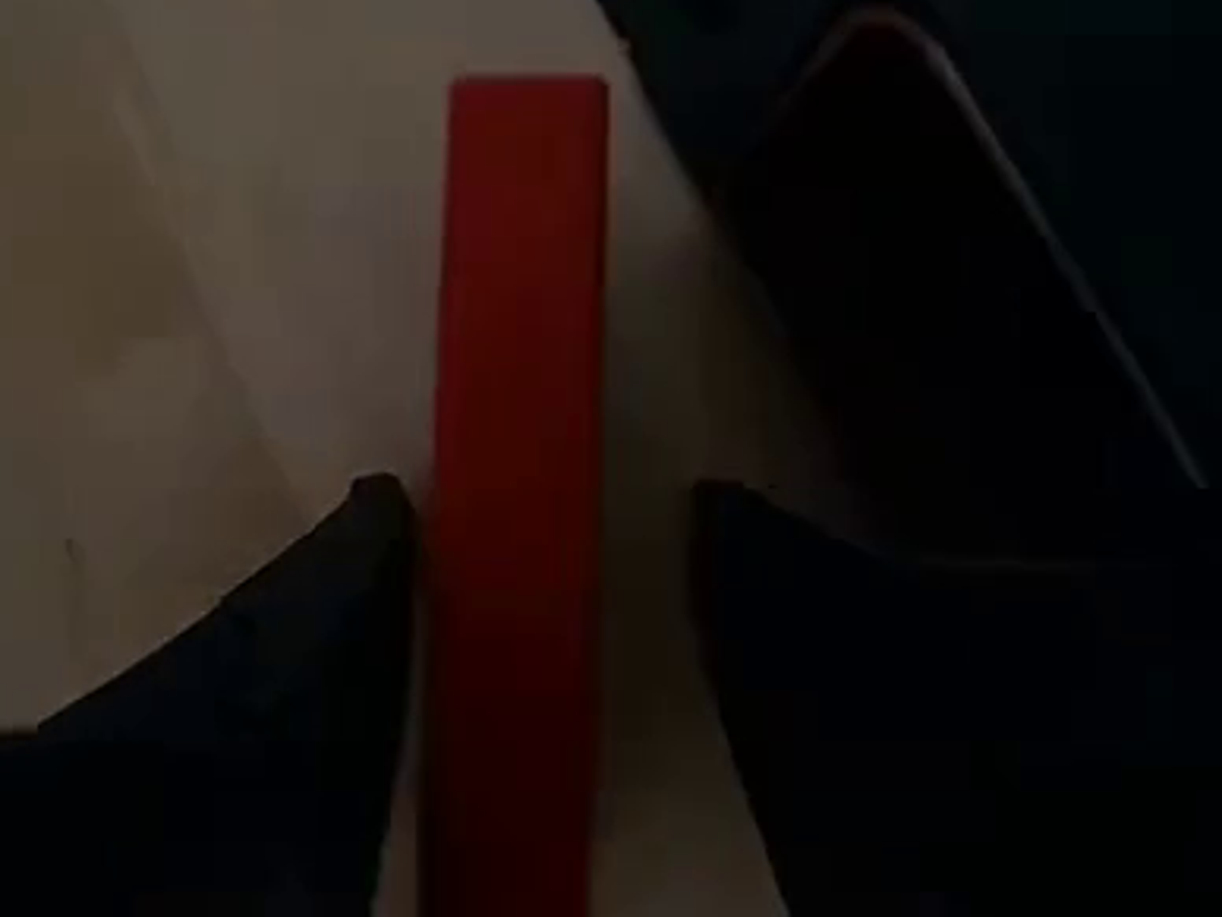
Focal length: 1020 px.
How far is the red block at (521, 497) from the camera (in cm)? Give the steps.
True size: about 1.5 cm
Edge pixels: (433, 495), (597, 500)
Size in pixels = sqrt((597 - 433)^2 + (500 - 495)^2) = 164 px
Distance = focal length * true size / size in pixels = 1020 * 1.5 / 164 = 9.3 cm
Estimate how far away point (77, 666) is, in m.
0.12
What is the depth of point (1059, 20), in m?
0.07
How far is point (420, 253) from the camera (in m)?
0.12
